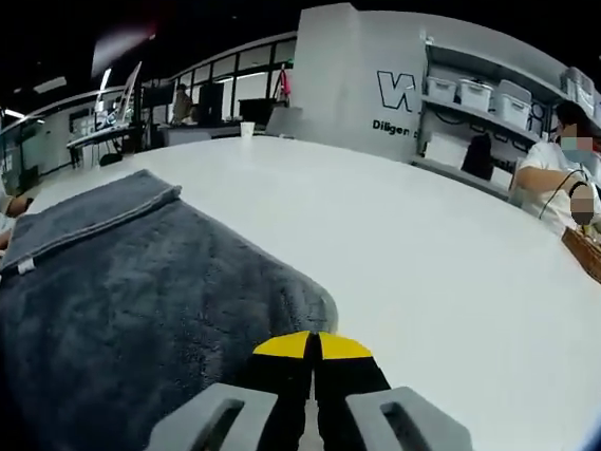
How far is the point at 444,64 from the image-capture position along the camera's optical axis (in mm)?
1514

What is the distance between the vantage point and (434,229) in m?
0.28

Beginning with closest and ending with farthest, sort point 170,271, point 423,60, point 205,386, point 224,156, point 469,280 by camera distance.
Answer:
1. point 205,386
2. point 170,271
3. point 469,280
4. point 224,156
5. point 423,60

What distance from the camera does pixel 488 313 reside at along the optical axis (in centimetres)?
13.6

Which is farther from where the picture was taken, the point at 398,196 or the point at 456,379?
the point at 398,196

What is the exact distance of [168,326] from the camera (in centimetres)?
11.1

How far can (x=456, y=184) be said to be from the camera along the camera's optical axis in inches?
25.22

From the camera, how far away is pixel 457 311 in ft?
0.47

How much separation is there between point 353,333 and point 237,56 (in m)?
5.13

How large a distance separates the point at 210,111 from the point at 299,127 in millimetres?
1225

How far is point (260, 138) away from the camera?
3.479 ft

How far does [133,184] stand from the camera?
33.8 centimetres

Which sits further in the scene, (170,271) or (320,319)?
(170,271)

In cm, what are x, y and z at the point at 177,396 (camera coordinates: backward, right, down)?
(-7.4, -6.2, 8.5)

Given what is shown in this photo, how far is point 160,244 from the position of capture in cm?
18.6

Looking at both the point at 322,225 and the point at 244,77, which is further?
the point at 244,77

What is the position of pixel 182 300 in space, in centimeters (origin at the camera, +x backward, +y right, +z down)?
(-13.2, -8.1, 5.1)

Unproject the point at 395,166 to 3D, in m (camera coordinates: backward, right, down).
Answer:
(-0.718, 0.332, -0.210)

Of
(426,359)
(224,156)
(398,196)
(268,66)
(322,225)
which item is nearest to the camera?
(426,359)

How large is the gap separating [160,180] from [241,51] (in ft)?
15.58

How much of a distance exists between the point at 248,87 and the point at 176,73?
2721 millimetres

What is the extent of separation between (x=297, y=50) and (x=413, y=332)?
124.99 inches

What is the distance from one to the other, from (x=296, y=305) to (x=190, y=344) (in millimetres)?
71
